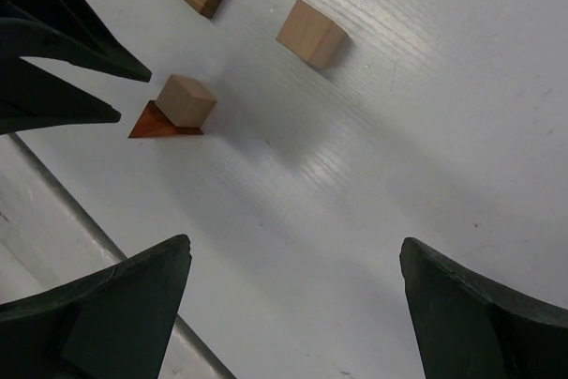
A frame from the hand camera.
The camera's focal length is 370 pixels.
moving the gripper 10 cm forward: do the fingertips end up past the wedge at (155, 125)? Return a boolean. -> false
On which side of the wedge at (155, 125) does the gripper appear in the picture, right or left? -> right
Please say which way the cube at (186, 100) must be moved horizontally for it to be centred in this photo. -> right
Will the fingertips go beyond the cube at (186, 100) if the gripper is pushed forward 9 cm? Return a boolean. -> false
